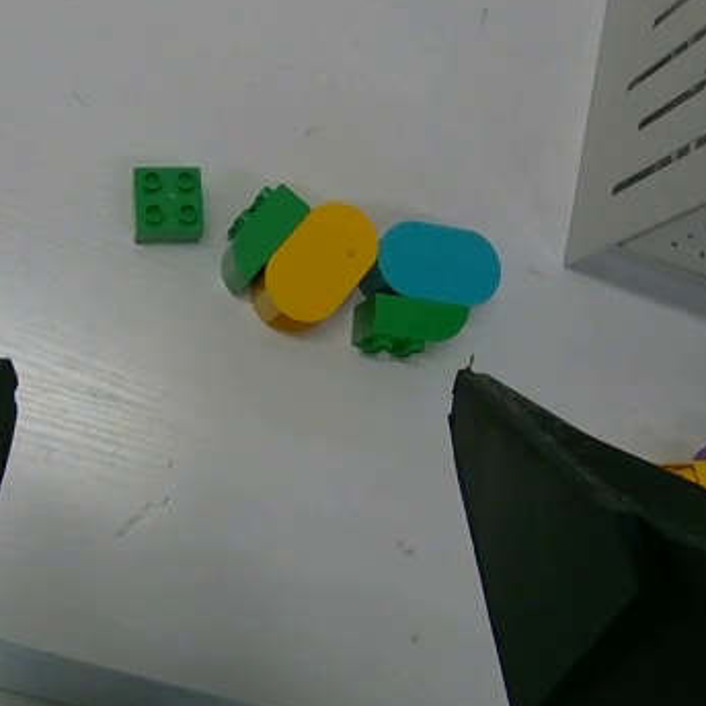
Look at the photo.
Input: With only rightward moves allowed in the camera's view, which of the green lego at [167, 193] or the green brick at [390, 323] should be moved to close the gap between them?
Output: the green lego
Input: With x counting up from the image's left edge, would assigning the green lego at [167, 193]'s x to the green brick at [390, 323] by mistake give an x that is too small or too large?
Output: too small
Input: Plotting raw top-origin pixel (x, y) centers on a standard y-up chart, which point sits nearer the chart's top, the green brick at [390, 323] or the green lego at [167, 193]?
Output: the green brick
